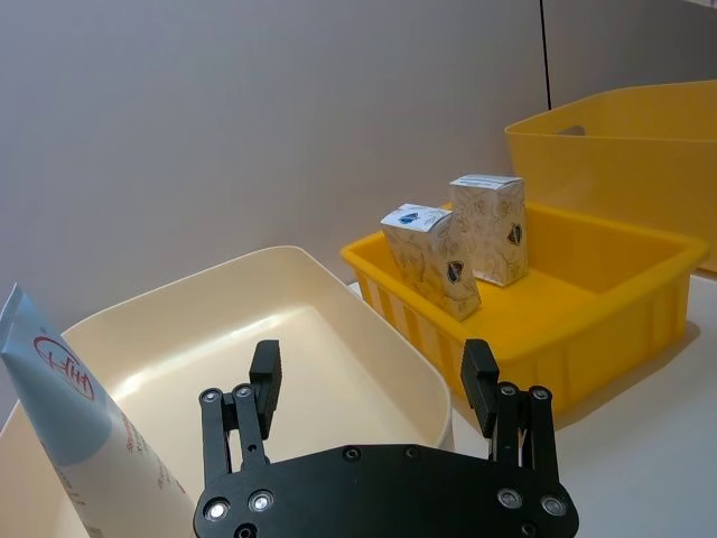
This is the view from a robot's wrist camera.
<question>How far does the camera sit from the point at [454, 218]? Spell it out.</question>
<answer>Thirty-six centimetres</answer>
<question>How far does the camera sit from the point at [99, 47]? Spell it out.</question>
<answer>Thirty-seven centimetres</answer>
<question>How far does the camera sit from the point at [629, 195]? Spell it out.</question>
<answer>Forty centimetres</answer>
